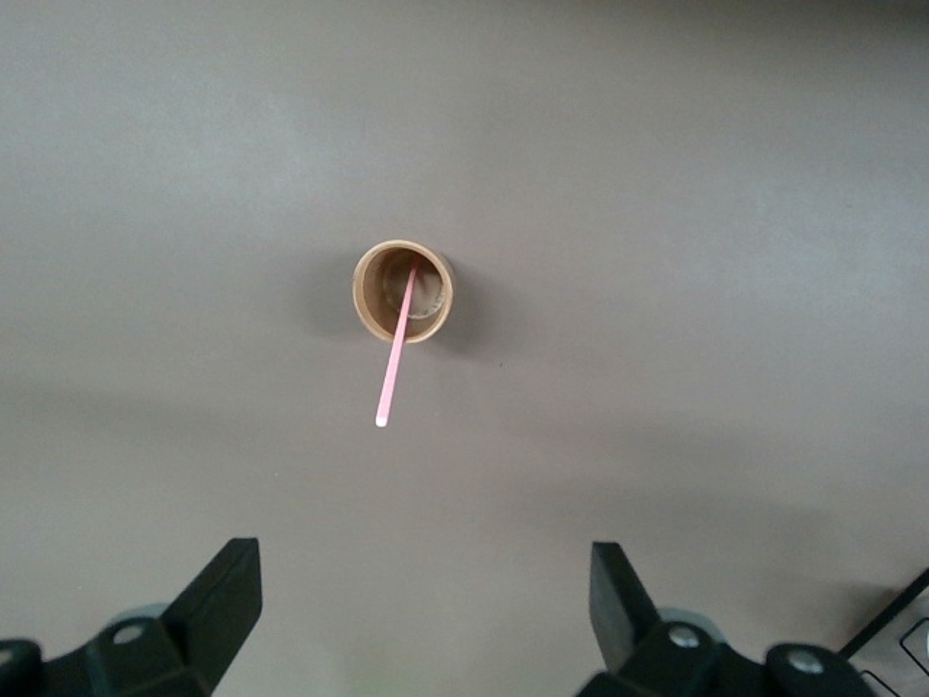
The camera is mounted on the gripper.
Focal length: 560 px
Which way is the cup located at [405, 292], left or right of the gripper jaws?
1) left
2) right
1) left
Point the gripper at the cup located at [405, 292]: going by the camera picture, up or down?
1) up
2) down
1) up
Moving forward 0.7 metres along where it's aimed, does the hand stay short of the cup located at [405, 292]?
1) No
2) Yes
1) No
